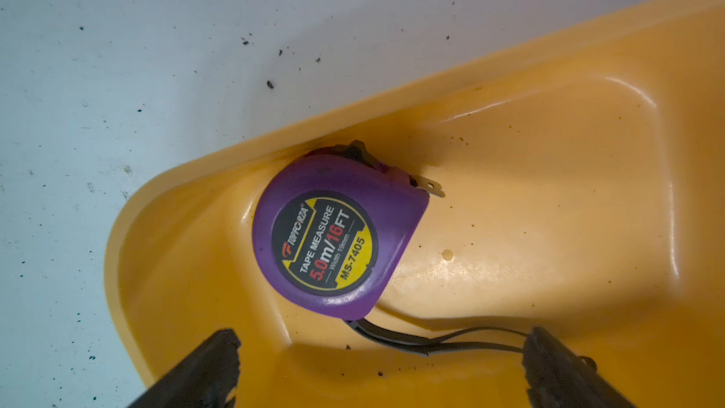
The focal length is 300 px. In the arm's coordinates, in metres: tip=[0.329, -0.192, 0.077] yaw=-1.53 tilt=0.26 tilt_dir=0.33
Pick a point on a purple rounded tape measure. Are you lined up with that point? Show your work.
Purple rounded tape measure: pixel (340, 207)
Going straight down, the gripper lands at: (387, 282)
Gap right in the picture ≈ -0.020 m
Gap up in the picture ≈ 0.032 m
Picture right, in the arm's axes = (cos(yaw), sin(yaw)) = (cos(-1.53), sin(-1.53)) = (0.041, -0.999)
Picture up, in the arm's axes = (-sin(yaw), cos(yaw)) = (0.999, 0.041)
Move = gap right × picture right + gap up × picture up = -0.020 × (0.041, -0.999) + 0.032 × (0.999, 0.041) = (0.031, 0.021) m
New position = tip + move = (0.329, -0.192) + (0.031, 0.021) = (0.360, -0.171) m
Length of the move = √(0.031² + 0.021²) = 0.037 m
Lined up (within 0.02 m)? 0.037 ≥ 0.02, so no
